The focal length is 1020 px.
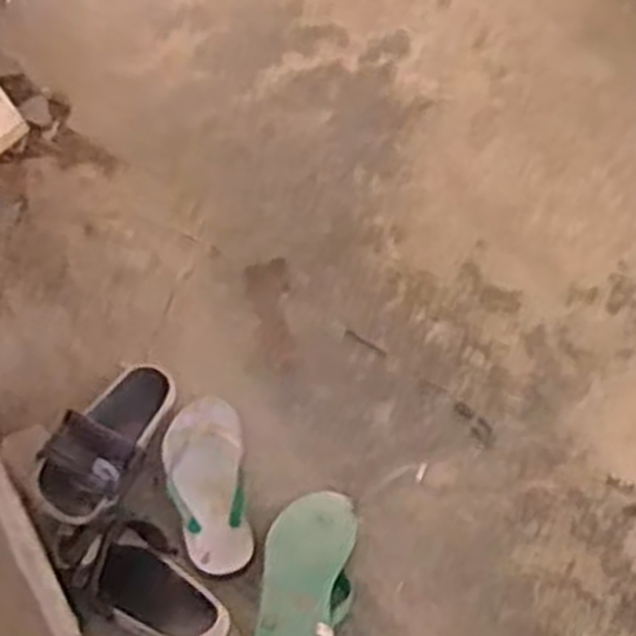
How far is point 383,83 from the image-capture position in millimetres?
1766

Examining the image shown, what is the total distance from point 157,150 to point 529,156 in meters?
0.600

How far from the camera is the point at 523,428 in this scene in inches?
51.32

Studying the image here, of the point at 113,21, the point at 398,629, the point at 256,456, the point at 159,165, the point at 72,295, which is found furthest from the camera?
the point at 113,21

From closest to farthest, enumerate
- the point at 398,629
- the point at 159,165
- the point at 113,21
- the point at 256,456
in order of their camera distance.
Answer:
the point at 398,629 → the point at 256,456 → the point at 159,165 → the point at 113,21

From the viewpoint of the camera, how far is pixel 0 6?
198.1cm

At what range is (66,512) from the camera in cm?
121.6

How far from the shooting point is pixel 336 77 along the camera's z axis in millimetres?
1782

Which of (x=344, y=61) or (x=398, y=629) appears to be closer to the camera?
(x=398, y=629)

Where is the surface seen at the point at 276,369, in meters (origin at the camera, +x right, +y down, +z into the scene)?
(-0.057, 0.070, 1.387)

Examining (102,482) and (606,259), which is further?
(606,259)

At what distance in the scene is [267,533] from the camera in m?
1.217

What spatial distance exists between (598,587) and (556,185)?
678 mm

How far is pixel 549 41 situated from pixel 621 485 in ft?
2.928

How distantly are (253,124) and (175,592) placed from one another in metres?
0.872

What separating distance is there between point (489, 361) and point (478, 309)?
9.1 cm

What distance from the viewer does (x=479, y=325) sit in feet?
4.627

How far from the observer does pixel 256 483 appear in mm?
1260

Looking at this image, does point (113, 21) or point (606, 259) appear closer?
point (606, 259)

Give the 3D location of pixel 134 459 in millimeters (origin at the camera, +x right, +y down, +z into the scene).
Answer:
(-223, 172, 1242)

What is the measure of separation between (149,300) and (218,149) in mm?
343

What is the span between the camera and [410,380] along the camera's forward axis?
4.482 ft

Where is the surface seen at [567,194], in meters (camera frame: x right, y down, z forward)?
(0.386, -0.191, 1.564)
